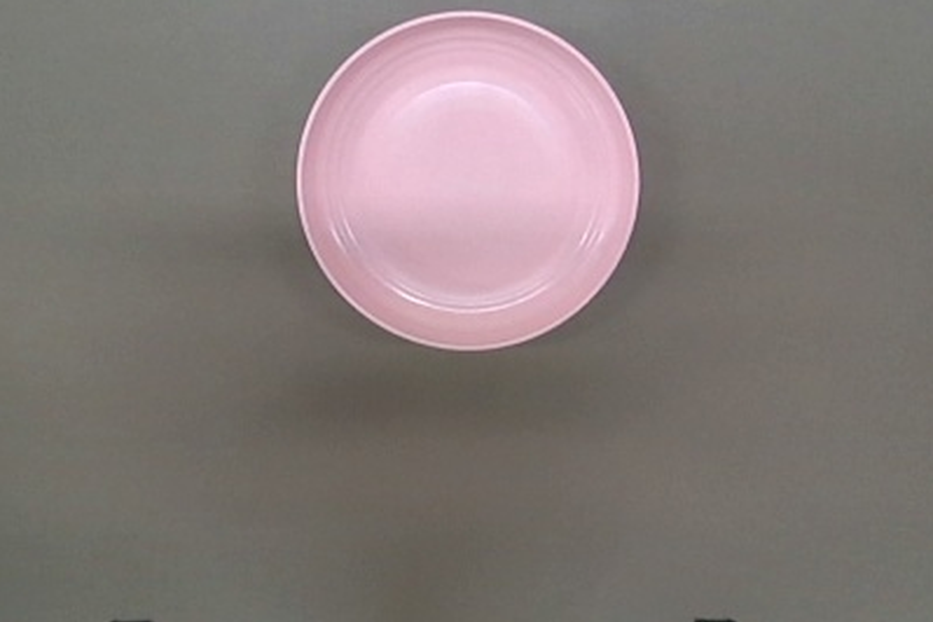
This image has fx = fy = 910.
- For a 120 millimetres opening, is the pink plate narrow enough? Write 1 for yes and 0 for no.
- 0
- how far away is the pink plate from the camera in this shot
Tell me briefly.
- About 543 millimetres.
